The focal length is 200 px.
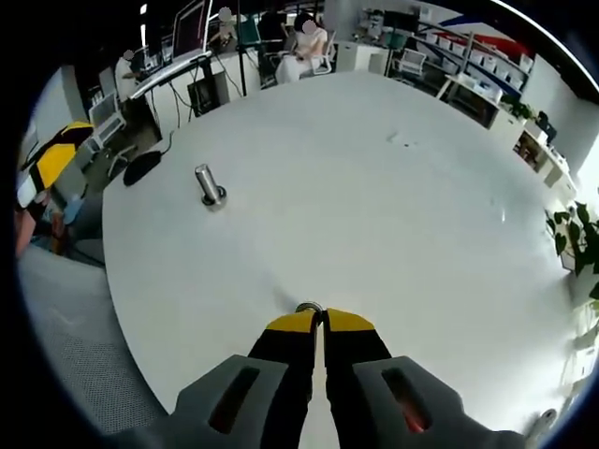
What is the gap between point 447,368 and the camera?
13.9cm

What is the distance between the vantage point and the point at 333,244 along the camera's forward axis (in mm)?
225

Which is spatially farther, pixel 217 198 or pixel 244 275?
pixel 217 198

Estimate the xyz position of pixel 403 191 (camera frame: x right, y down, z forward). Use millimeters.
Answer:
(133, -47, 279)

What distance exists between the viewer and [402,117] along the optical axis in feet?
1.441

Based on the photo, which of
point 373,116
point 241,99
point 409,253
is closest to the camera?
point 409,253

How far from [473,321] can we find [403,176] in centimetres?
24.6

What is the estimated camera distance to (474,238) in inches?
9.26

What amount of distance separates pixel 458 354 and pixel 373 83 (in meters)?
0.852

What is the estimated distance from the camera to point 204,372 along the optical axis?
13.3 centimetres

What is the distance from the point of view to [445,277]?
7.99 inches

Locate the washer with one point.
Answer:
(308, 307)

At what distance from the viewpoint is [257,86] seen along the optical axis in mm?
1778

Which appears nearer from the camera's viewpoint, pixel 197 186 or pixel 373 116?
pixel 197 186

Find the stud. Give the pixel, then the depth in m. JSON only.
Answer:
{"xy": [209, 183], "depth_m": 0.212}

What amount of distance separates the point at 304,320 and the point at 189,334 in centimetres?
16.0

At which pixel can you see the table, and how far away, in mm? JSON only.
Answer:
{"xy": [393, 216], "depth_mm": 251}

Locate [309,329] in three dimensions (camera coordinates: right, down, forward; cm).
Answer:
(-0.3, 5.0, 8.3)

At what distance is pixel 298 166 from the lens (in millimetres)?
297

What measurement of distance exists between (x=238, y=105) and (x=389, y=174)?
17.54 inches
